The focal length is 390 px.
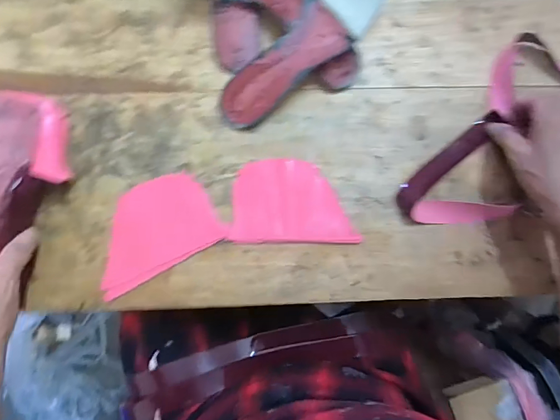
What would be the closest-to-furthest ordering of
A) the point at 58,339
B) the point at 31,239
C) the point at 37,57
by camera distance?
the point at 31,239
the point at 37,57
the point at 58,339

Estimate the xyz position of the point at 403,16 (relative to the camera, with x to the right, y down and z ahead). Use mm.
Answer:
(149, -233, 460)

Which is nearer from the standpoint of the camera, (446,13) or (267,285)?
(267,285)

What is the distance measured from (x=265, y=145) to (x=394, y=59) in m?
0.185

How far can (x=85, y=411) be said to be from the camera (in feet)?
3.317

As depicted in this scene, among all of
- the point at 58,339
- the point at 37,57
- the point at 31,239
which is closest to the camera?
the point at 31,239

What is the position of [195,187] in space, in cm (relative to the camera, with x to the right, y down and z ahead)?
(-9.2, -2.4, 42.3)

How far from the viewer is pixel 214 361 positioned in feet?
1.571

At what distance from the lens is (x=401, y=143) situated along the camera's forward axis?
0.434 m

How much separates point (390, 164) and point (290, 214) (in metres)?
0.126

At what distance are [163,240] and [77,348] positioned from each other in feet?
2.707

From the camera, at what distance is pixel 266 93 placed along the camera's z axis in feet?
1.396

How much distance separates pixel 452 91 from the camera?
1.458ft

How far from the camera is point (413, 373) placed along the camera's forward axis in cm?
49.7

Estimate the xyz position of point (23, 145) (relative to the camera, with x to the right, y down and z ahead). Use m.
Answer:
(-0.255, -0.064, 0.387)

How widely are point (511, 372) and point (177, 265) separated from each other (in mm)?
531

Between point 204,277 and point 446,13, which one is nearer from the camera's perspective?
point 204,277

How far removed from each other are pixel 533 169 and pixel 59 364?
1.135 meters

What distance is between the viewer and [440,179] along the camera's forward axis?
1.406ft

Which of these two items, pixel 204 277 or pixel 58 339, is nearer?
pixel 204 277

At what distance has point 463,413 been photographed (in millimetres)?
577

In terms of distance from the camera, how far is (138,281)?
0.407 metres

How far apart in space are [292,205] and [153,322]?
0.237 metres
